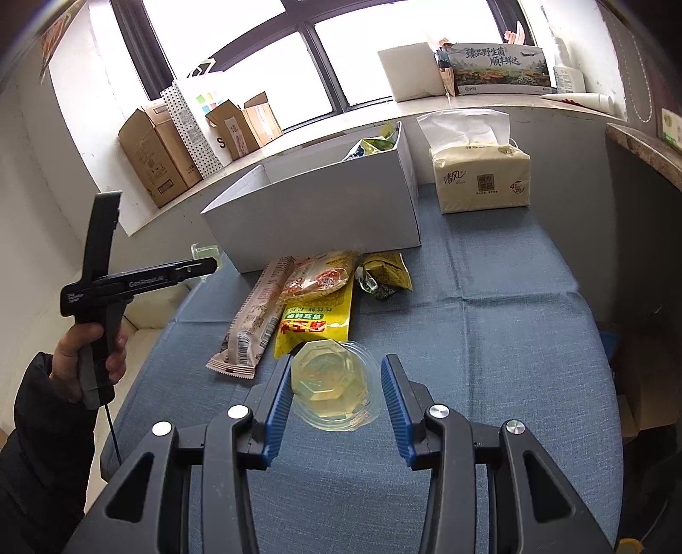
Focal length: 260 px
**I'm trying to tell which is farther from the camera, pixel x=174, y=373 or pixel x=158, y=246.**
Pixel x=158, y=246

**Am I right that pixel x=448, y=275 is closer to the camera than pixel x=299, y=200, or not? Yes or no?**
Yes

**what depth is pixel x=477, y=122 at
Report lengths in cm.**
Approximately 25.0 cm

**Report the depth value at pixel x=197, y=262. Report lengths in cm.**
Approximately 25.7 cm

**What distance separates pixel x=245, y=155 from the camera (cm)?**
Approximately 77.6 cm

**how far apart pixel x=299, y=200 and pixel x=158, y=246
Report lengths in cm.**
Approximately 71.6 cm

